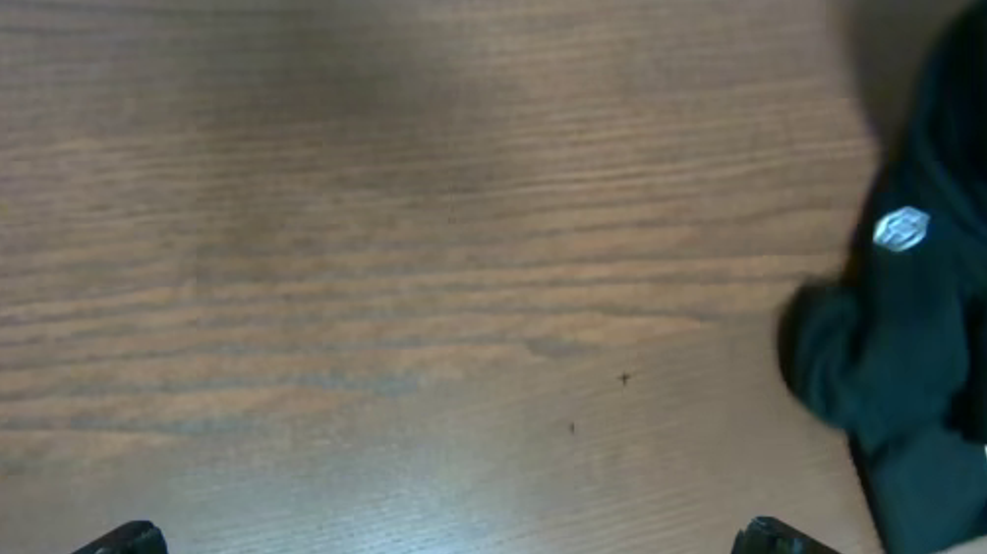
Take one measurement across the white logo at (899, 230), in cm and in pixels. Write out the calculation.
Physical size ≈ 3.2 cm
Opposite edges: (875, 243), (929, 216)
Apparent size = √((929 - 875)² + (243 - 216)²) = 60 px
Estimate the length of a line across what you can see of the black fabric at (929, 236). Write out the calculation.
Physical size ≈ 28.1 cm
Opposite edges: (929, 63), (929, 553)
Apparent size = 553 - 63 = 490 px
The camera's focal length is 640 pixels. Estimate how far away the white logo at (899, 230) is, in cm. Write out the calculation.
Depth = focal length · physical size / apparent size = 640 · 3.2 / 60 = 34.1 cm
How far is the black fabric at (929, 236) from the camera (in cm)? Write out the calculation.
Depth = focal length · physical size / apparent size = 640 · 28.1 / 490 = 36.7 cm
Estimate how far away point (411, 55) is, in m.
0.320
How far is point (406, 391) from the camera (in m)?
0.306
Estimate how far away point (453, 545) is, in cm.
30.5
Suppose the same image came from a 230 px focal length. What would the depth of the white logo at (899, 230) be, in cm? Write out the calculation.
Depth = focal length · physical size / apparent size = 230 · 3.2 / 60 = 12.3 cm
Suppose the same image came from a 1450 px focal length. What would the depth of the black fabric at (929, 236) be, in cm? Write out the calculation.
Depth = focal length · physical size / apparent size = 1450 · 28.1 / 490 = 83.2 cm
